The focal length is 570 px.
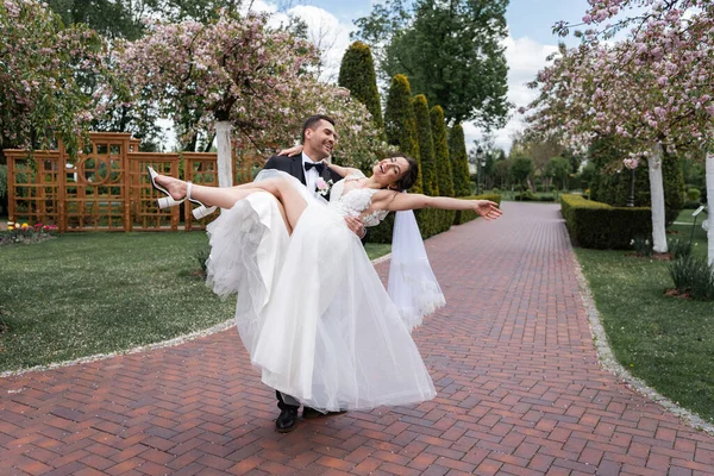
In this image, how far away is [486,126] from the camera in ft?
135

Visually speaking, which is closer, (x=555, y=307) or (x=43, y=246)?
(x=555, y=307)

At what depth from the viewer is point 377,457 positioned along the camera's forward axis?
3.38 meters

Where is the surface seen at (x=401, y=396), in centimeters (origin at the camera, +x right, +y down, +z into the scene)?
(27, 96, 345)

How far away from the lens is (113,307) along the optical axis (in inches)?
297

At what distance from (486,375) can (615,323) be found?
2932 mm

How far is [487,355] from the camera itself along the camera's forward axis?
5.66 metres

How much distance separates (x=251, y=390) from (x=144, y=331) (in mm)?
2403

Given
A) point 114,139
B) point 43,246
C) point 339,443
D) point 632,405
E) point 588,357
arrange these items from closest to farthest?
point 339,443
point 632,405
point 588,357
point 43,246
point 114,139

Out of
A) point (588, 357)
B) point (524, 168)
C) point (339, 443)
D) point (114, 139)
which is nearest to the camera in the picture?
point (339, 443)

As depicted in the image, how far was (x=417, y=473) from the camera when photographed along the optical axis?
126 inches

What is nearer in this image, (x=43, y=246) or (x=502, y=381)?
(x=502, y=381)

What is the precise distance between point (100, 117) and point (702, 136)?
8.36 meters

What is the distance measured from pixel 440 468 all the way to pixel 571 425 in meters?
1.19

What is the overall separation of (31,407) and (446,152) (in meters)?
21.2

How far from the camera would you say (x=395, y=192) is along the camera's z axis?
3707mm

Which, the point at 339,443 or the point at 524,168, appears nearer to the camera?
the point at 339,443

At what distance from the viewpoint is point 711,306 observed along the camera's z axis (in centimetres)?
784

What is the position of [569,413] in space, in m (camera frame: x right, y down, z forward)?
(1.54, 1.28, 4.14)

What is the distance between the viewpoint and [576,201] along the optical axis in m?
20.8

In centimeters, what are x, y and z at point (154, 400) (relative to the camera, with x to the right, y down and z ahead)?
(-154, 123, 432)

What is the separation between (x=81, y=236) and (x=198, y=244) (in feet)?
16.0

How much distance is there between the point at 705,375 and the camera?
5027 mm
